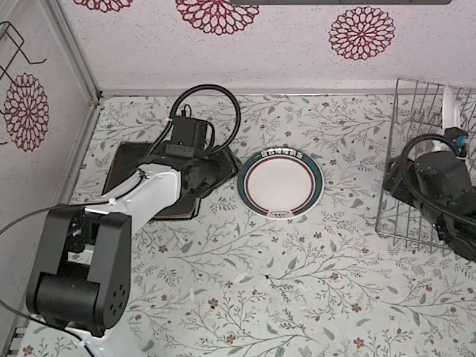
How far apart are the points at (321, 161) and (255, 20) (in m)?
0.386
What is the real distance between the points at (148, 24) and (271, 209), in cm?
54.9
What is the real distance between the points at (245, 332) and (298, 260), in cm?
17.4
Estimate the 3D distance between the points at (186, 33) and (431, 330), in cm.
86.7
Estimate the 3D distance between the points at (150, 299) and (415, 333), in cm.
51.4
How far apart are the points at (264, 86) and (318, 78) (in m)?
0.155
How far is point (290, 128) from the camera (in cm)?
116.4
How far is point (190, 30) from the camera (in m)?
1.123
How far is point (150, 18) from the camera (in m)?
1.094
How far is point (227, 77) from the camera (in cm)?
124.7
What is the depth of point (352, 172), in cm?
107.8
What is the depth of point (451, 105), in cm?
100.3
